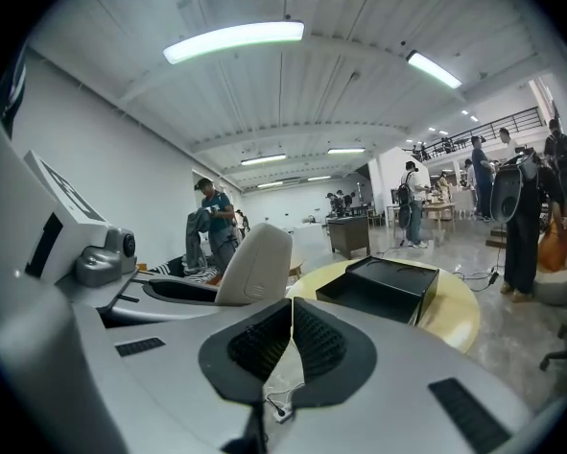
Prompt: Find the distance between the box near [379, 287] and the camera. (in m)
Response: I'd say 0.34 m.

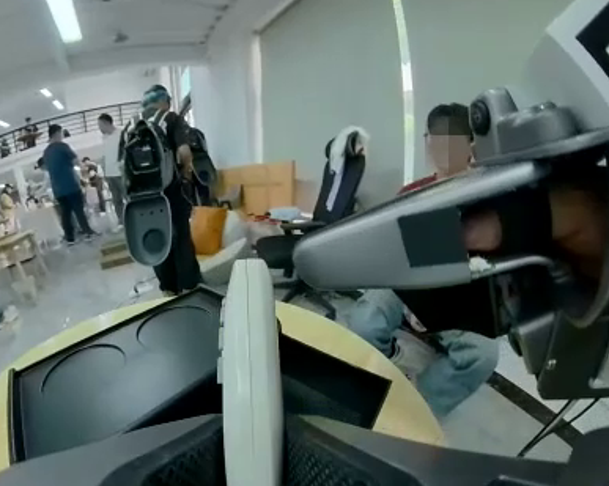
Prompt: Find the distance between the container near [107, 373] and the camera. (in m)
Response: I'd say 0.14 m.

